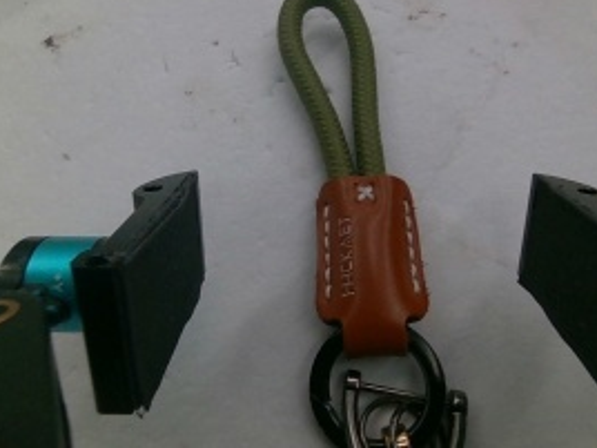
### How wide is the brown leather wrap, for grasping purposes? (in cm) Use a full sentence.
To fit around the brown leather wrap, the fingers should spread 2.3 centimetres.

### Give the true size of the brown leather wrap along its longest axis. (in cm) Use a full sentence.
Taking its longest dimension, the brown leather wrap measures about 3.9 centimetres.

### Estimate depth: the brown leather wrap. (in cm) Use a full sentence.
In this image, the depth of the brown leather wrap is roughly 10.3 centimetres.

